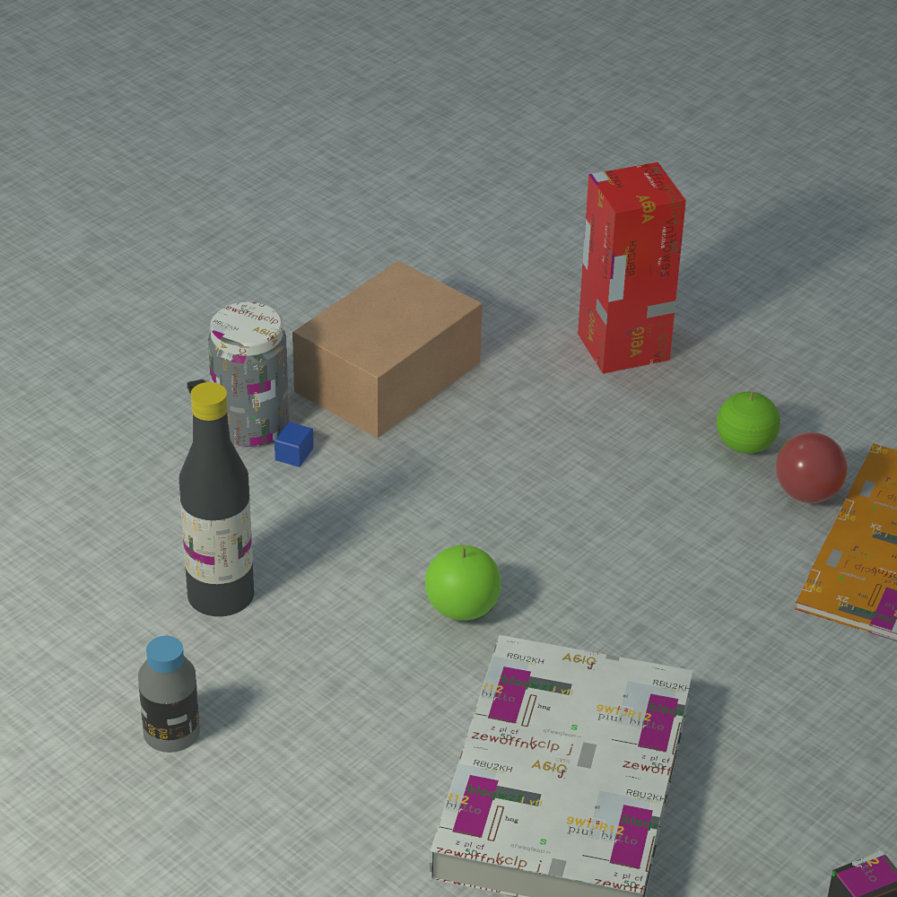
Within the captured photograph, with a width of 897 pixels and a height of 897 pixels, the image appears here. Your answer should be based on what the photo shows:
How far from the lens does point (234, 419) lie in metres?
2.245

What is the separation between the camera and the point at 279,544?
216.8cm

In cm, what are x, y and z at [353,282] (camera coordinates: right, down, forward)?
(-10.0, -17.5, 247.9)

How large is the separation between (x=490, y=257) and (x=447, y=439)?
1.005 ft

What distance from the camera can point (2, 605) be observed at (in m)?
2.100

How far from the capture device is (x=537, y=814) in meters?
1.879

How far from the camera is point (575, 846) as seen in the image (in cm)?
185.6

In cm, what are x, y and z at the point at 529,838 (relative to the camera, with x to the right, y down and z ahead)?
(6.4, 30.8, 186.1)

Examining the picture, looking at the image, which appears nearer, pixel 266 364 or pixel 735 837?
pixel 735 837

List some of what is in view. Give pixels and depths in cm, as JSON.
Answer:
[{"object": "block", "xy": [293, 444], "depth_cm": 223.5}]

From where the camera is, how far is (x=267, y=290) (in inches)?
97.05

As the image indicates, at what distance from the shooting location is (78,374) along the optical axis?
2352 mm

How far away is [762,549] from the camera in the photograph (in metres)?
2.175

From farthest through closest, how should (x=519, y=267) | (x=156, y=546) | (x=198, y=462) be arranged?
(x=519, y=267) → (x=156, y=546) → (x=198, y=462)

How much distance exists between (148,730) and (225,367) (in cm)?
39.8

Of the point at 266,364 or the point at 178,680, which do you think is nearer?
the point at 178,680

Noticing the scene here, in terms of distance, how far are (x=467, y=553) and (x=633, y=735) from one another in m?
0.236

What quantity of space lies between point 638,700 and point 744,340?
1.843ft
